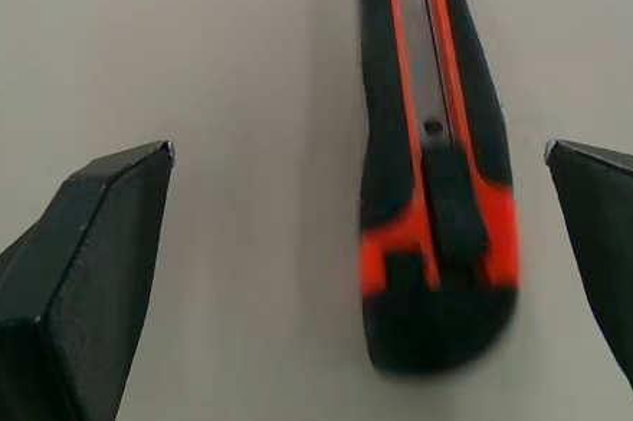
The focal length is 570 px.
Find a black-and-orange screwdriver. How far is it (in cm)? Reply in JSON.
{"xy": [439, 230], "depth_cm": 13.1}
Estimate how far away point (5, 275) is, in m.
0.06
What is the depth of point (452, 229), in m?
0.13
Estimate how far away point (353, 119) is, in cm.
15.8
